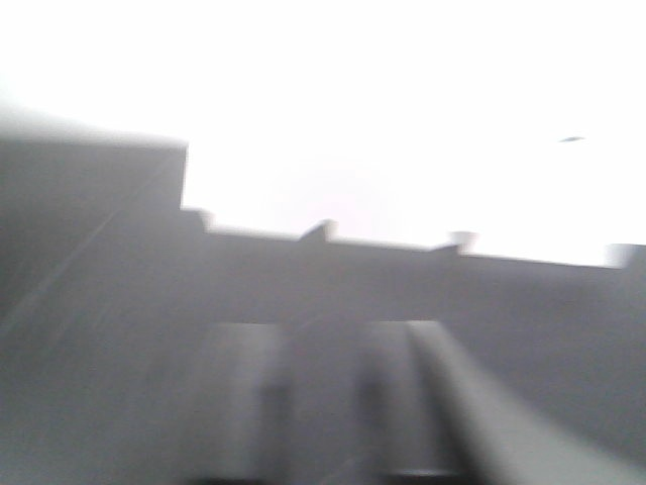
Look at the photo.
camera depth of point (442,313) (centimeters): 39.2
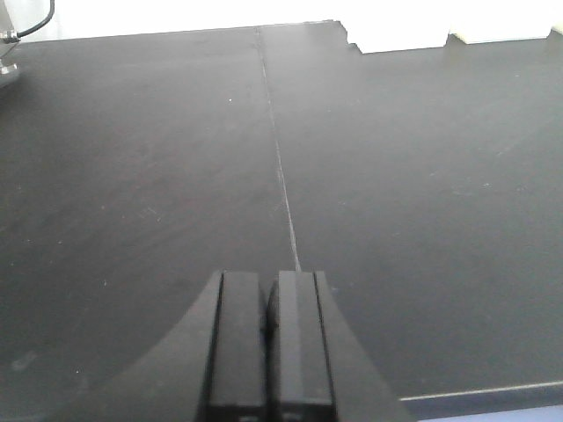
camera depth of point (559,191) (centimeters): 36.3
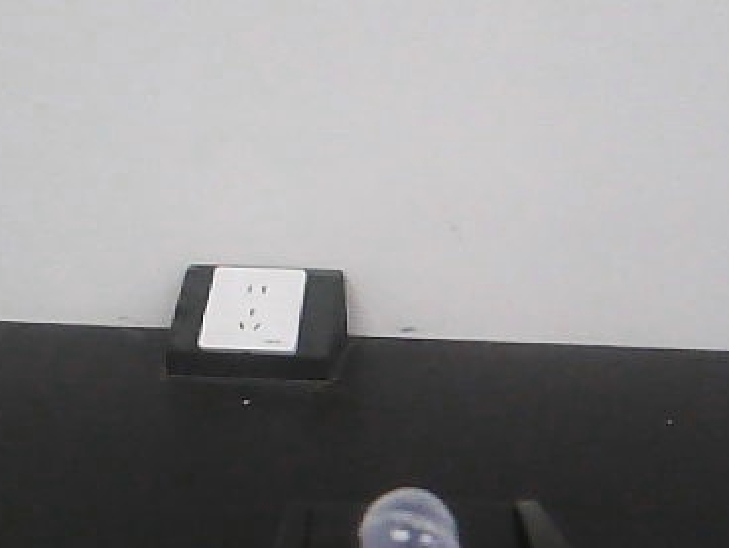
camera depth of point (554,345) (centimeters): 87.6
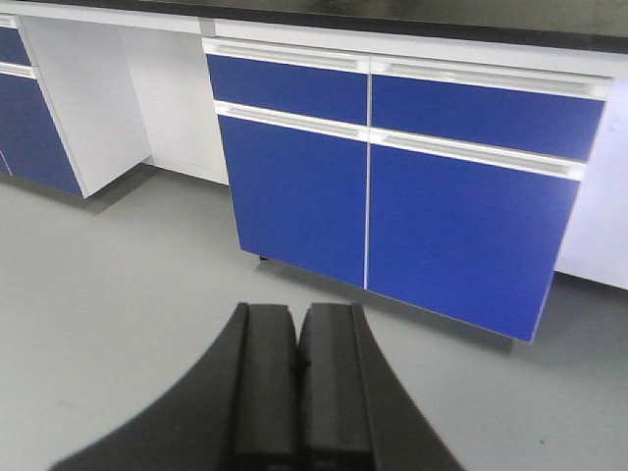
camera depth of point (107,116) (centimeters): 159.5
